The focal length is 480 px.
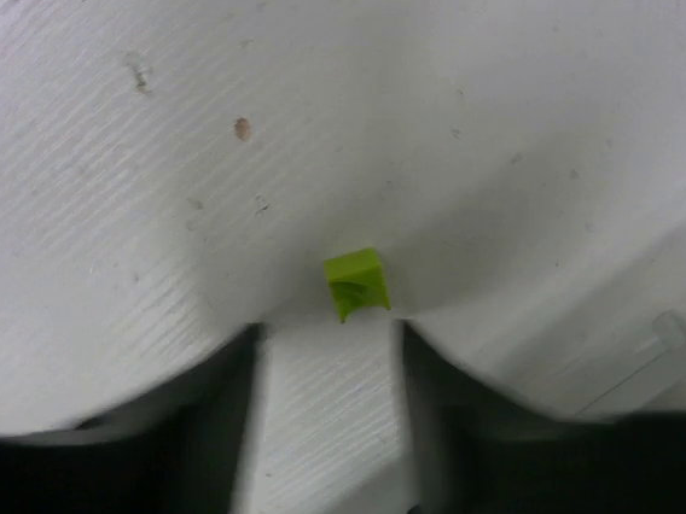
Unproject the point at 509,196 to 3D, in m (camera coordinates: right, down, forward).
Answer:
(0.050, -0.018, 0.144)

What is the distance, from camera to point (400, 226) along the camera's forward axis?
144 millimetres

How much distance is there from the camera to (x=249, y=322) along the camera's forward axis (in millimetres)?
151

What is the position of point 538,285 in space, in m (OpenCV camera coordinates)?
(0.065, 0.010, 0.159)

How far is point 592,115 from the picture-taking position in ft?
0.451

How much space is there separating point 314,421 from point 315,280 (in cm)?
5.7

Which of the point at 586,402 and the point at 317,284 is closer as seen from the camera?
the point at 317,284

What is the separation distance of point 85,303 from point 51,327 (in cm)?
1.4

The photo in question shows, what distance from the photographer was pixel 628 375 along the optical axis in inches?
7.13

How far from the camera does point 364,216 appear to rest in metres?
0.141

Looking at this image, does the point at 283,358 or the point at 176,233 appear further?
the point at 283,358

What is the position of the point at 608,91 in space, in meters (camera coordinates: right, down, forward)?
(0.075, -0.047, 0.135)

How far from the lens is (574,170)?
0.471ft

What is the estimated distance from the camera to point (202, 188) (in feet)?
0.433

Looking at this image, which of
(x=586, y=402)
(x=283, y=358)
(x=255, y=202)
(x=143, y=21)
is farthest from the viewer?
(x=586, y=402)

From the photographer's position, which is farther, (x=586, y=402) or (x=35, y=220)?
(x=586, y=402)

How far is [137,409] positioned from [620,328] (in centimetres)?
16.3

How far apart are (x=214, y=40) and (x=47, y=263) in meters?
0.078

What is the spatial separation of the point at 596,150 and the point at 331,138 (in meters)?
0.079

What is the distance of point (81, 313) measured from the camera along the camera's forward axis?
0.142 meters

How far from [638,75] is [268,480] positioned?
0.183m

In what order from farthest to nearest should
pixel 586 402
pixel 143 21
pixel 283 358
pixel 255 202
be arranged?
pixel 586 402
pixel 283 358
pixel 255 202
pixel 143 21

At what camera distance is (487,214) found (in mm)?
146
